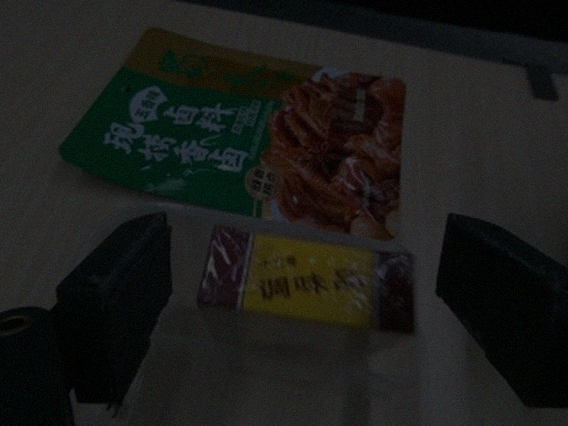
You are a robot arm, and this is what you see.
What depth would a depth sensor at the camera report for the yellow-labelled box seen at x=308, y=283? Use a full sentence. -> The estimated depth of the yellow-labelled box seen at x=308, y=283 from the camera is 0.108 m.
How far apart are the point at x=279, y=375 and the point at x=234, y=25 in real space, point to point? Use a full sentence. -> Between the point at x=279, y=375 and the point at x=234, y=25, the distance is 0.307 m.
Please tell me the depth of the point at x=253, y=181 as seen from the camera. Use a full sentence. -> The camera's distance to the point at x=253, y=181 comes out to 0.259 m.
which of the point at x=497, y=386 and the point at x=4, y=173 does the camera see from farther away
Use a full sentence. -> Measured from the camera, the farther of the point at x=497, y=386 and the point at x=4, y=173 is the point at x=4, y=173.
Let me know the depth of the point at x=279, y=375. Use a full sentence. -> The distance between the lens and the point at x=279, y=375 is 0.207 m.
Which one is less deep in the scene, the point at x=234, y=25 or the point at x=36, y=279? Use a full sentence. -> Measured from the camera, the closer of the point at x=234, y=25 and the point at x=36, y=279 is the point at x=36, y=279.
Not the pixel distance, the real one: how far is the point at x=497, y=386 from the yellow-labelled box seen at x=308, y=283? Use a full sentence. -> Measured in 3D, the distance from the point at x=497, y=386 to the yellow-labelled box seen at x=308, y=283 is 0.175 m.
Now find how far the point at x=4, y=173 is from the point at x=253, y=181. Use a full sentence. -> Taking depth into account, the point at x=253, y=181 and the point at x=4, y=173 are 0.172 m apart.
